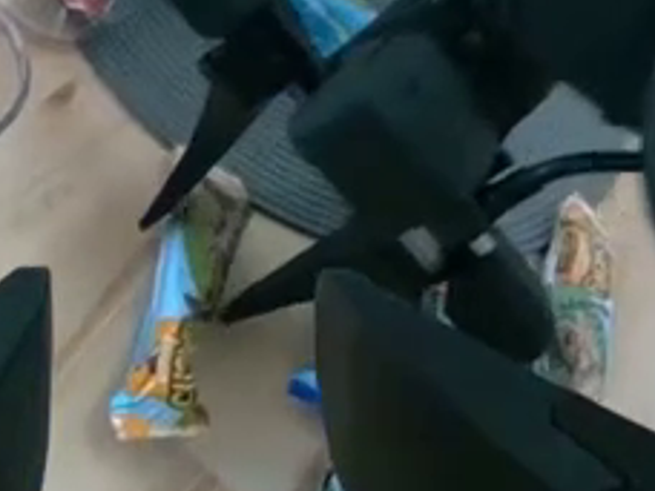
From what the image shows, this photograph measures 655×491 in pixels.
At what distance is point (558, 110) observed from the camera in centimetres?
55.6

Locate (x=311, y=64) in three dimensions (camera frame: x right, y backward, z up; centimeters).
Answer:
(-0.6, -33.4, 6.4)

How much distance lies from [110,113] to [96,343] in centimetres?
10.6

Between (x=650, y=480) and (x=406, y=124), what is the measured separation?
0.210 meters

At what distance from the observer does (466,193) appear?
0.280m

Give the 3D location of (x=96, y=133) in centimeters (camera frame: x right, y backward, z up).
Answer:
(-9.8, -38.8, 4.7)

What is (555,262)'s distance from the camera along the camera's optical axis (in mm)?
498

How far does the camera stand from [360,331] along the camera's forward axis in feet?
0.306

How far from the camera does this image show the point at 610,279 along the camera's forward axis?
0.497 metres

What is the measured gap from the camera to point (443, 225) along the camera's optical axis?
0.281 metres

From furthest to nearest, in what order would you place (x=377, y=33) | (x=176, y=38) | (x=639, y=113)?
(x=176, y=38), (x=377, y=33), (x=639, y=113)

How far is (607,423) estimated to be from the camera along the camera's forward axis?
0.077 meters

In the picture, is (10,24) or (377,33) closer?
(377,33)

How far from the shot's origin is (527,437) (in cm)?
7.4

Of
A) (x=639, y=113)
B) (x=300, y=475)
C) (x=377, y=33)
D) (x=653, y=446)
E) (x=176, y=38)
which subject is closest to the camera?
(x=653, y=446)

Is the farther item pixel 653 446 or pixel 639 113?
pixel 639 113

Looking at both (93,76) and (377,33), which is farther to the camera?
(93,76)

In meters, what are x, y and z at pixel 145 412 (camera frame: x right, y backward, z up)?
(-0.064, -0.325, -0.058)

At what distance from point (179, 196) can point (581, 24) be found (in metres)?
0.159

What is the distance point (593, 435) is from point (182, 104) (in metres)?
0.361

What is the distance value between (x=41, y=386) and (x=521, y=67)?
0.248 metres

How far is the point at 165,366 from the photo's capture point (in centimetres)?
33.1

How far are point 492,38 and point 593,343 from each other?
19.8 centimetres
